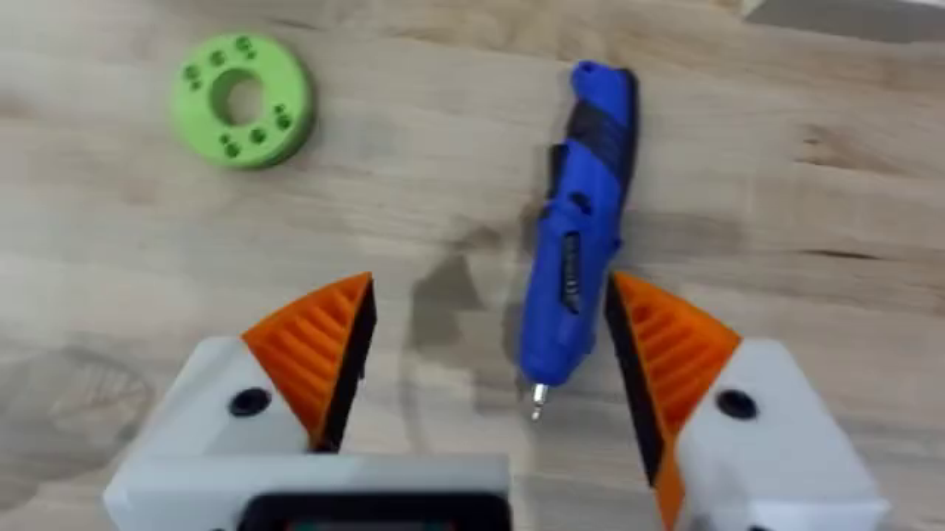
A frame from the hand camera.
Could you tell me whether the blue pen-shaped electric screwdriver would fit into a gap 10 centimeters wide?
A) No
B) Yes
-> B) Yes
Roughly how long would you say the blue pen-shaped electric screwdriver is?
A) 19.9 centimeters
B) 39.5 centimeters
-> A) 19.9 centimeters
